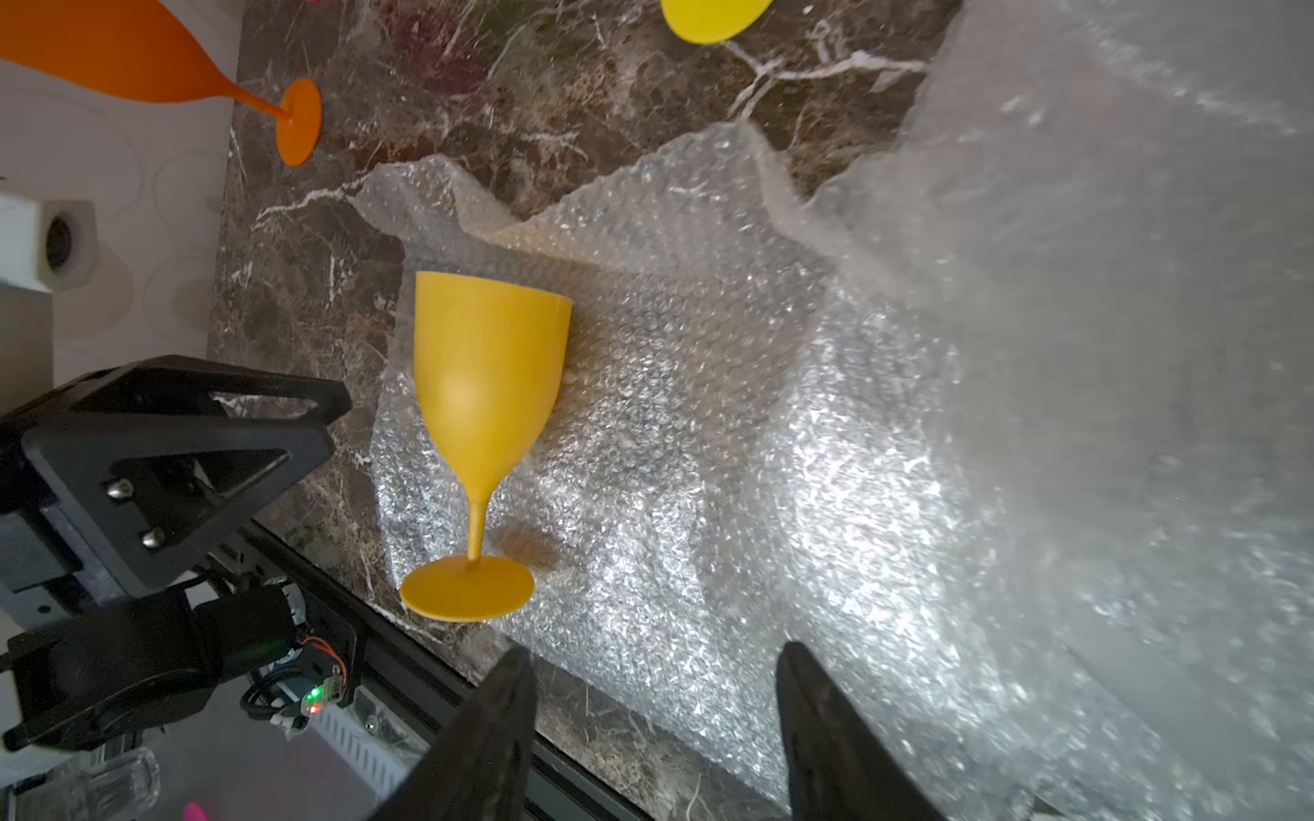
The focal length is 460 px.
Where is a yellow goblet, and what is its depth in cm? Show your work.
Position in the image: (490, 329)
Endpoints: (450, 621), (495, 281)
Apparent size = √((495 − 450)² + (621 − 281)²) = 343 px
True size ≈ 16.6 cm
Distance = focal length × true size ÷ apparent size = 460 × 16.6 ÷ 343 = 22.3 cm
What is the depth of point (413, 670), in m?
0.36
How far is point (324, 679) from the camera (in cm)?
39.3
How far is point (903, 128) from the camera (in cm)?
21.0
